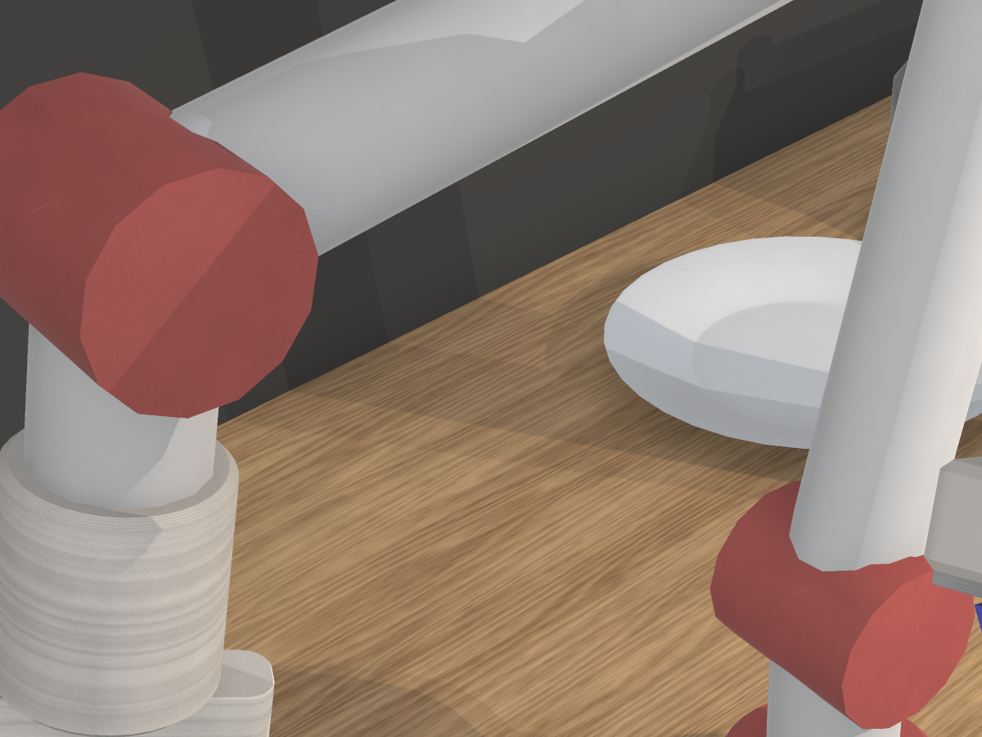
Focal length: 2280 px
the spot at pixel column 799, row 594 camera distance:
89.2 cm
the spot at pixel column 831, row 138 camera distance:
155.2 cm
the spot at pixel column 269, row 694 camera distance:
70.1 cm
the spot at pixel column 204, row 74 camera distance:
116.5 cm
